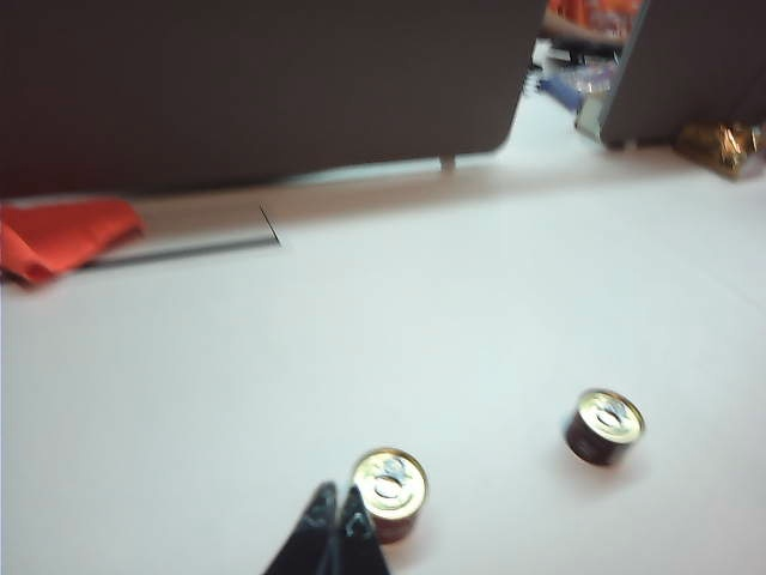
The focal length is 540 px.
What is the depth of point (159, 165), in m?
0.660
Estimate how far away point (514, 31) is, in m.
0.738
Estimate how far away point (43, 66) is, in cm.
54.1
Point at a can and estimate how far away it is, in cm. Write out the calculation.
Location: (389, 478)
Opposite edges: (377, 449), (411, 528)
Apparent size = √((411 − 377)² + (528 − 449)²) = 86 px
Physical size ≈ 5.7 cm
Distance from the camera = focal length × physical size / apparent size = 540 × 5.7 / 86 = 35.8 cm
